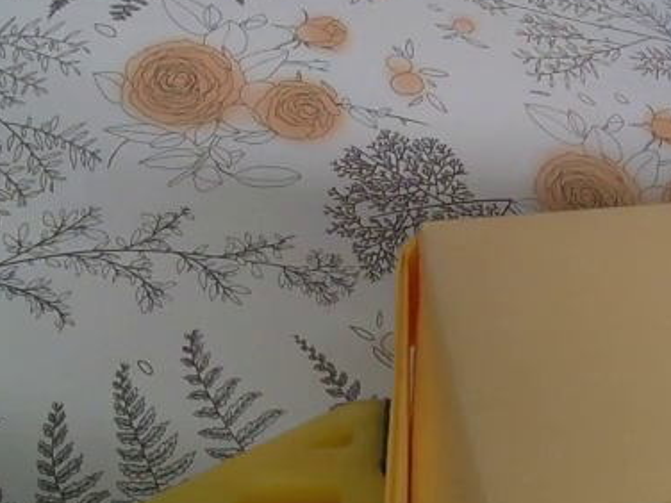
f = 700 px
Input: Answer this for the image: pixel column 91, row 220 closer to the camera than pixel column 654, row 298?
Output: no
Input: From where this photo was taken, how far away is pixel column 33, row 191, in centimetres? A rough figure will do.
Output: 22
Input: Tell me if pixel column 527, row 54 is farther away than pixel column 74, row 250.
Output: yes
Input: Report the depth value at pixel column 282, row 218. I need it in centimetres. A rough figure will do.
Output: 22
